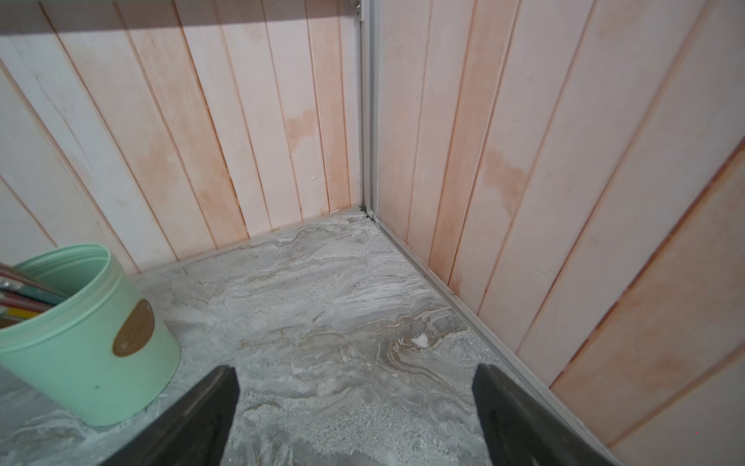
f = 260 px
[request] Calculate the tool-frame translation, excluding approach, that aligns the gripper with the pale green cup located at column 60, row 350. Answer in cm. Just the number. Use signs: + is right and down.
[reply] -25.5, 9.8
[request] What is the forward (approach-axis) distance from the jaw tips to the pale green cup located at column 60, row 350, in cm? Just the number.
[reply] 9.1
